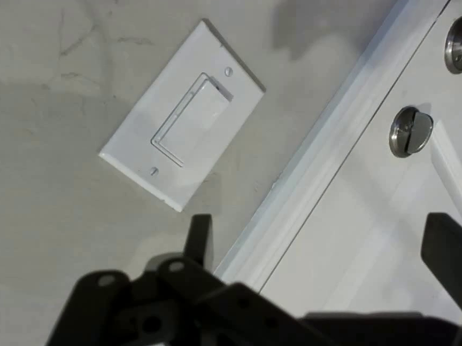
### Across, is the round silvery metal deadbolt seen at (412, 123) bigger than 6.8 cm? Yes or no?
no

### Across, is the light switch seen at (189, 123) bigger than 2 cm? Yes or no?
yes

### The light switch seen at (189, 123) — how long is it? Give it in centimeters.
7 cm

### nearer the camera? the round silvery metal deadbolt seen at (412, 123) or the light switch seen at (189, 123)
the light switch

